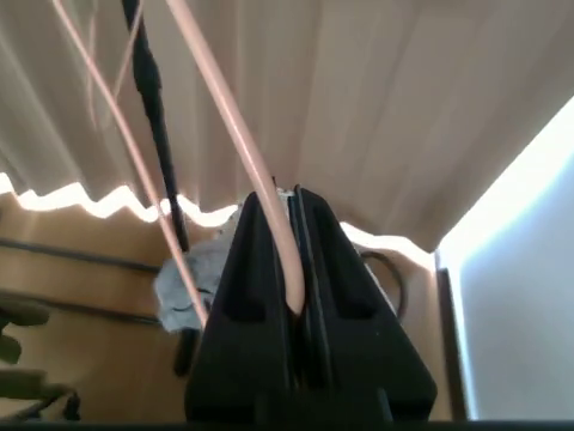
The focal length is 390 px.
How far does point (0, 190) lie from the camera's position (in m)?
1.14

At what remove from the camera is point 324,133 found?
100.8cm

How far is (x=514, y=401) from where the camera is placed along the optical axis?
81.6 centimetres

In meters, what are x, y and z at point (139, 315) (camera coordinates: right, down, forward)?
(-0.405, 0.273, 1.028)

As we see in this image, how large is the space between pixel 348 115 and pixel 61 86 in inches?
26.17

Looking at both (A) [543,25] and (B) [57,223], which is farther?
(B) [57,223]

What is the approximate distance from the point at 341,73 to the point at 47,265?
3.108 ft

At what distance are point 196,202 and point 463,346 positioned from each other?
0.84 meters

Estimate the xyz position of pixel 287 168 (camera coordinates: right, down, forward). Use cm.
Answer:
(-0.3, -13.4, 111.3)

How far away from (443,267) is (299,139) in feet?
1.83

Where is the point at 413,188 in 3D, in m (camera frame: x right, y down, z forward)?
(0.355, -0.077, 1.145)

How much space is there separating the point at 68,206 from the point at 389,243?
100.7 cm

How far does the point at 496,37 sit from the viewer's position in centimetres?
78.1

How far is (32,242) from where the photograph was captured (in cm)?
108.6

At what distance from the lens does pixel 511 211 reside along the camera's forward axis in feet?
2.88

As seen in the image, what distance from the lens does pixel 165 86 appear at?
0.86 m

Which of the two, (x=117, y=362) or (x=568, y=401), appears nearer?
(x=568, y=401)

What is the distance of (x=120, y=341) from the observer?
98.6 cm

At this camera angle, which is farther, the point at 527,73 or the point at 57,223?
the point at 57,223

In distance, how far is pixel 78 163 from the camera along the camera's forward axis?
1039mm

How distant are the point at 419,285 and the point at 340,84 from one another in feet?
2.09
